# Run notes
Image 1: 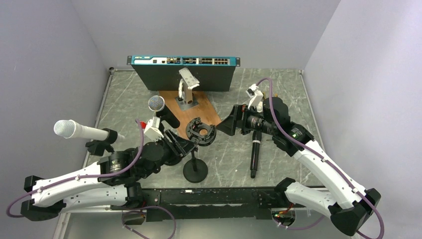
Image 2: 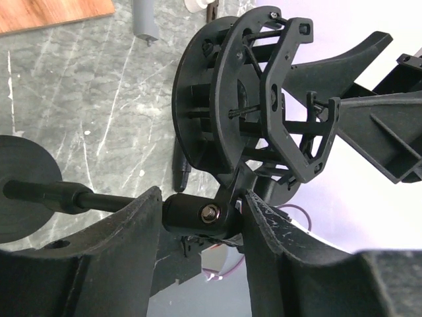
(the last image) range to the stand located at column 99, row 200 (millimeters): 198
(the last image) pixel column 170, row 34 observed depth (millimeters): 500
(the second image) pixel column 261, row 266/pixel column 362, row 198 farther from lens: pixel column 362, row 198
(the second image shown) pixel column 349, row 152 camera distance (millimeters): 694
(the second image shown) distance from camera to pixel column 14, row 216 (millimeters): 291
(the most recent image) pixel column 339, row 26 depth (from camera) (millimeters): 691
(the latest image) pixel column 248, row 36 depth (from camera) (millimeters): 126
